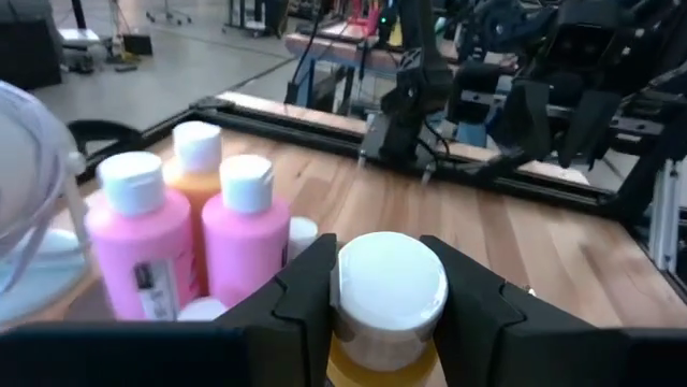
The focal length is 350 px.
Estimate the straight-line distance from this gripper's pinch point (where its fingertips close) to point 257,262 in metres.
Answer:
0.10

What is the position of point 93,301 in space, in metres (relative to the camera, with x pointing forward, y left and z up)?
(0.284, 0.208, -0.087)

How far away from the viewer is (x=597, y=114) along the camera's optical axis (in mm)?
291

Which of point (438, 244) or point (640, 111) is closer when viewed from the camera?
point (438, 244)

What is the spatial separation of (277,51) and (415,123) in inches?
183.40

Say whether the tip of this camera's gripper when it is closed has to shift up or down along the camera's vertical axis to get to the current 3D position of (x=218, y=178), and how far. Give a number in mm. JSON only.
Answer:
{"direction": "up", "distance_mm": 30}

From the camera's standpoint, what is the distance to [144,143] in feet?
1.65

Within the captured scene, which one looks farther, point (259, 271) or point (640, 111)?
point (640, 111)

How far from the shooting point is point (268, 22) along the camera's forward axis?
529.8cm

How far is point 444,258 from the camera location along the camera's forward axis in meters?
0.09

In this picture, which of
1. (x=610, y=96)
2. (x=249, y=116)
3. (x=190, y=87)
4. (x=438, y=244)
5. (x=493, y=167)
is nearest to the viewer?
(x=438, y=244)

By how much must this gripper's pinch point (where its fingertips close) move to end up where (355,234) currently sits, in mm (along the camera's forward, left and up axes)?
(305, -2, -26)

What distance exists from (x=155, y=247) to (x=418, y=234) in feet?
1.04

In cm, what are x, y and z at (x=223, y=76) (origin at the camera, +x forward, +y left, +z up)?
(363.4, 128.0, 125.4)

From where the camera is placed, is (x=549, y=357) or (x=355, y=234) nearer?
(x=549, y=357)

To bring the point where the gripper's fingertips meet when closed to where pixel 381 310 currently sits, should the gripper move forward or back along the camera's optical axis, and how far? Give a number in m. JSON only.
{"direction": "back", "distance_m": 0.037}

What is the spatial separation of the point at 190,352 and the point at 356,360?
5.7 centimetres

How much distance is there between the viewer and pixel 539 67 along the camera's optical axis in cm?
32.1

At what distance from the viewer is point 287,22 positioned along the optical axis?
5.61 meters

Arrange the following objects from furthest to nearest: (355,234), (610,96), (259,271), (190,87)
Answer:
(190,87), (355,234), (610,96), (259,271)

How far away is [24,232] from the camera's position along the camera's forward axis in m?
0.23

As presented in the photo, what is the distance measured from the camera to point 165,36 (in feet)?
15.22

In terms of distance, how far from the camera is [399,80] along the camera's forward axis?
1.689ft

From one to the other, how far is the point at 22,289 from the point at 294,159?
35.5 cm

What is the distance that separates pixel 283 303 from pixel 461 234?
16.24 inches

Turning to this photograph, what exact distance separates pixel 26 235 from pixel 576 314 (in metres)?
0.49

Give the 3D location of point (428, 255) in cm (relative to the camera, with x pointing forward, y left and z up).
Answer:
(8.3, -2.0, -1.4)
